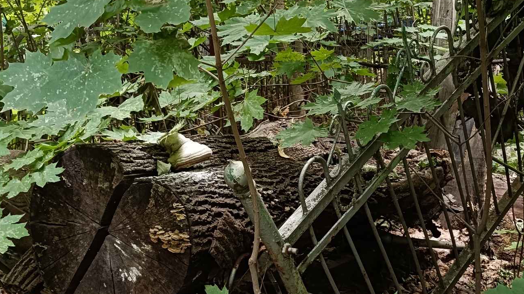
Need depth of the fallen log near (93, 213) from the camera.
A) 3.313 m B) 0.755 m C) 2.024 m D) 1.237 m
C)
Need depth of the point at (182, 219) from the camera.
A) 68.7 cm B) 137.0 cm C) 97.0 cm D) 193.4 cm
D)
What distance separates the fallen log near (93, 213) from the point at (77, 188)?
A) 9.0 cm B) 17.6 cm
A)
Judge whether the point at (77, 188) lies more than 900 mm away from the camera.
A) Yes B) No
A)
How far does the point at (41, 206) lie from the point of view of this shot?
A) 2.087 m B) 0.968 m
A)
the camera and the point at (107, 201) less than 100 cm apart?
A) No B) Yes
A)
